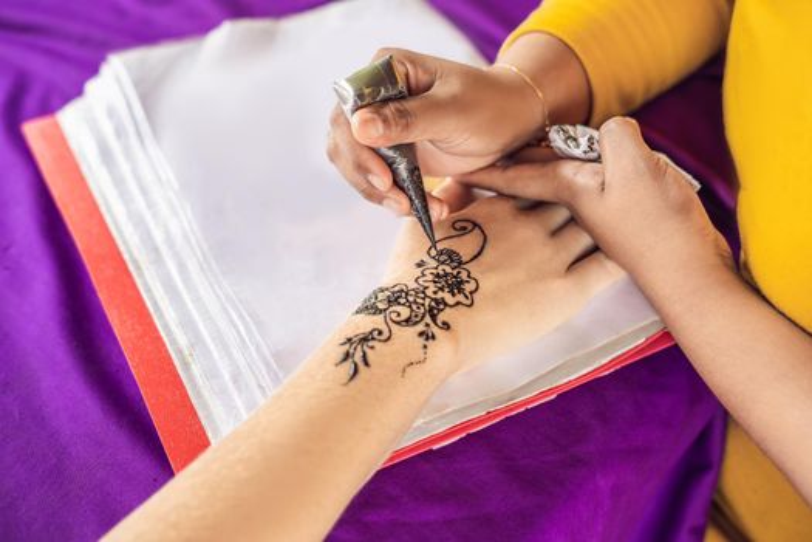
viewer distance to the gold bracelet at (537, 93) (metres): 0.508
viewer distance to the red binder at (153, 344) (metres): 0.467
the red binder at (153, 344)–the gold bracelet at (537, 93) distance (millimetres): 206
